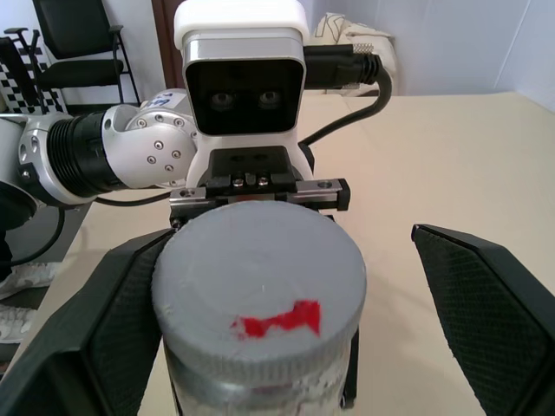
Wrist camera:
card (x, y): not found
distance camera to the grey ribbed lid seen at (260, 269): 8 centimetres
